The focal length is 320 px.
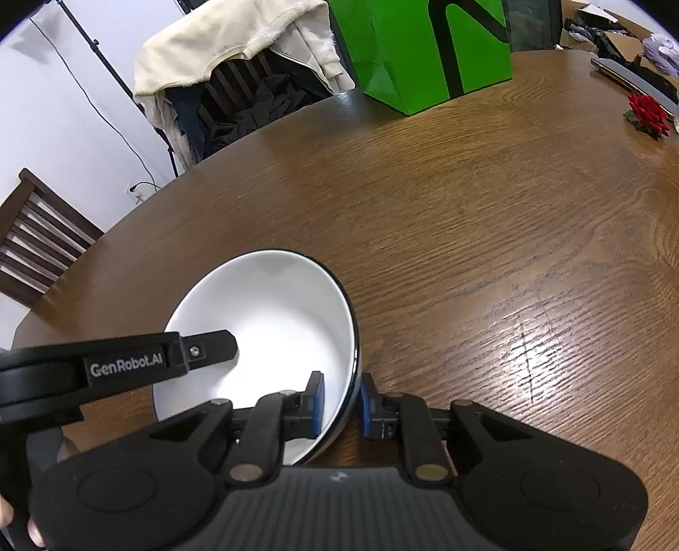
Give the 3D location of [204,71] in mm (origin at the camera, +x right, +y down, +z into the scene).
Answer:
(-442, -761, 743)

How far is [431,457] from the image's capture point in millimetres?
61

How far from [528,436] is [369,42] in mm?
345

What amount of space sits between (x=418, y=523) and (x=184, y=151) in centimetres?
124.0

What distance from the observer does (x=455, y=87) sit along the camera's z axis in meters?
0.272

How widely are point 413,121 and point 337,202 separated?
132 mm

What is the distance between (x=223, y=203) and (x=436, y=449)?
1.052ft

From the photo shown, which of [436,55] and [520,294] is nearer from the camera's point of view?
[520,294]

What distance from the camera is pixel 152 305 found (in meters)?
0.274

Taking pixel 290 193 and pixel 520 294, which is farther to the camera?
pixel 290 193

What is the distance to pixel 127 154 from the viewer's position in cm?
115.3

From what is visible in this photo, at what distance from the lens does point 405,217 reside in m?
0.222

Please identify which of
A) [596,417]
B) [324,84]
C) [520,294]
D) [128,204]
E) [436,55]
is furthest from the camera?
[128,204]

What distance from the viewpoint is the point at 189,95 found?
2.600 feet

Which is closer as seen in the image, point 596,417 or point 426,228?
point 596,417

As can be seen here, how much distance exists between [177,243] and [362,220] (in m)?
0.208

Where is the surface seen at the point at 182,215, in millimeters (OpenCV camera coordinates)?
(-188, -108, 332)

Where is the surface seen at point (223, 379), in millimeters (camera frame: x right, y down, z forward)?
(-66, 42, 167)

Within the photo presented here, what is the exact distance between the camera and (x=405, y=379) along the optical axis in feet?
0.559

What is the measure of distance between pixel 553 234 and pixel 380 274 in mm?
127

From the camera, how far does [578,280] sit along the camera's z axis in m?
0.158

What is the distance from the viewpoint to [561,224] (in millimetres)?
178

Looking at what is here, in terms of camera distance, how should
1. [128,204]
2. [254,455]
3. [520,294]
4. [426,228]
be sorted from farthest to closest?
[128,204]
[426,228]
[520,294]
[254,455]
